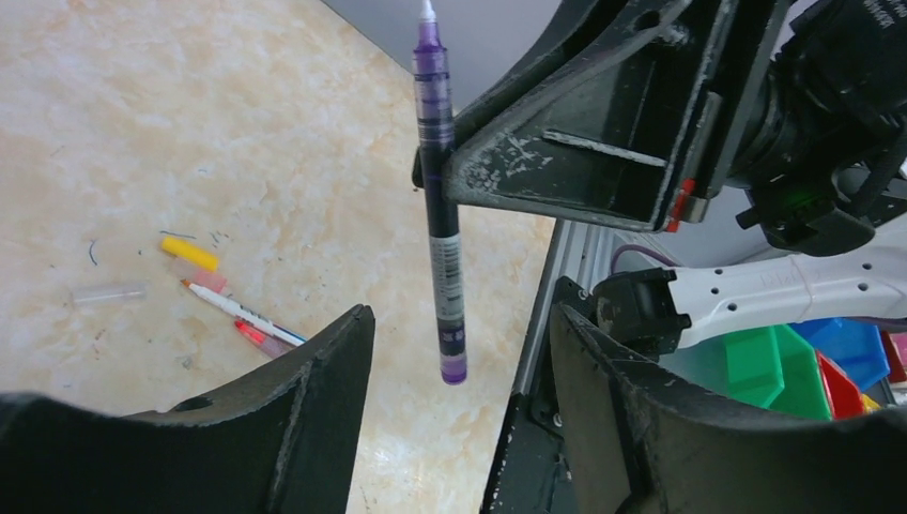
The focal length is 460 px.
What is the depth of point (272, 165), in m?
0.435
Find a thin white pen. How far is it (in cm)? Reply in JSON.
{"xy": [221, 302], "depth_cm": 34.8}
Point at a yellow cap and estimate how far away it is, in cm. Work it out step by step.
Location: (178, 246)
Edges: (163, 240), (217, 265)
Size in the image = sqrt((217 - 163)**2 + (265 - 240)**2) = 60 px
Real size ~ 4.2 cm
Depth = focal length * real size / size in the image = 460 * 4.2 / 60 = 32.2 cm
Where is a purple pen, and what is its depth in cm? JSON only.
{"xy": [429, 56], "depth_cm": 11.3}
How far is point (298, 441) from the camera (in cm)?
8.0
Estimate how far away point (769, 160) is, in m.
0.208
